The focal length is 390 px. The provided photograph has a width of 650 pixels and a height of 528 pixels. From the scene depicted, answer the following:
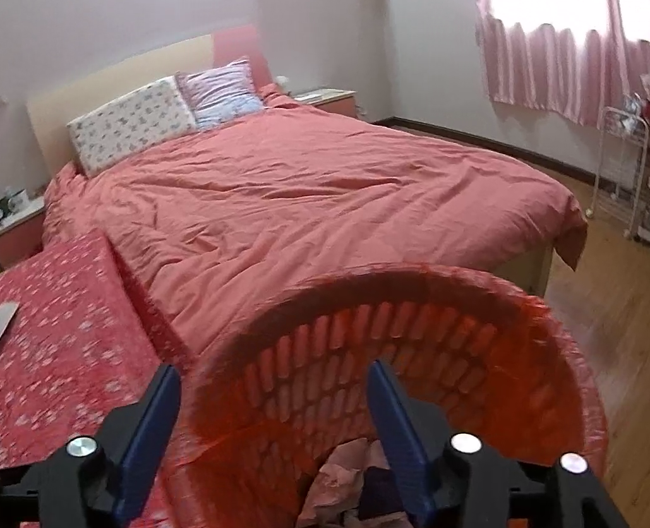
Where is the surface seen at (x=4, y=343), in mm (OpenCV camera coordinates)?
(-305, 77, 277)

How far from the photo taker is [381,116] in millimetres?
2934

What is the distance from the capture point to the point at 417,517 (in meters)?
0.066

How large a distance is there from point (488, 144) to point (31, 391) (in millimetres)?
2670

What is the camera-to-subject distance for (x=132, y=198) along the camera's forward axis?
126.7 cm

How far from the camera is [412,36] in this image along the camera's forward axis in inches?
95.27

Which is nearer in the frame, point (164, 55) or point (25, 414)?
point (25, 414)

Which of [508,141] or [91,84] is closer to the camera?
[91,84]

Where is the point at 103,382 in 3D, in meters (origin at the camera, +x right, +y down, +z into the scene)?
(-0.151, 0.082, 0.228)

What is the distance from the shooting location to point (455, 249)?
740mm

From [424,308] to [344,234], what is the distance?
1.673 ft

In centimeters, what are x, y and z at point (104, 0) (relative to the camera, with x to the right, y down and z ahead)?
(-116.6, -149.4, 154.3)

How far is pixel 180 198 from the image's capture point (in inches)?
46.47

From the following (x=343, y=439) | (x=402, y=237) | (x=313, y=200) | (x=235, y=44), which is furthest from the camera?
(x=235, y=44)

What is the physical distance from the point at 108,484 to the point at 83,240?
0.471 m

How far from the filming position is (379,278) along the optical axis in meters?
0.305

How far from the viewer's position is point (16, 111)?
59.49 inches

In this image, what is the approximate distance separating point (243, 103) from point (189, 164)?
0.704 metres

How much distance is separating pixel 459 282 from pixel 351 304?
0.294ft

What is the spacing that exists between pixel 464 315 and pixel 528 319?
59 mm

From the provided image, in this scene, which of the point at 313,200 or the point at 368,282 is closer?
the point at 368,282

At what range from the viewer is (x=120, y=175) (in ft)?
5.021

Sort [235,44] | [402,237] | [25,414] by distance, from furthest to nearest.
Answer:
[235,44] > [402,237] > [25,414]
